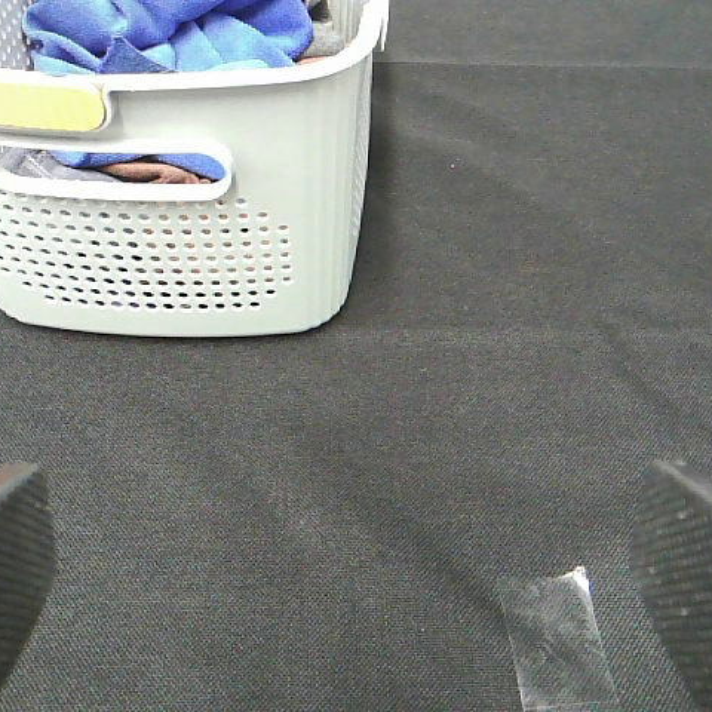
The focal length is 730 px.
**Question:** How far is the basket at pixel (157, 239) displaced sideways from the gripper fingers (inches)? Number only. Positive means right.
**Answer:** -3.8

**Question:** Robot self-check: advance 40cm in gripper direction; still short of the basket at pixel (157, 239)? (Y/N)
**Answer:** N

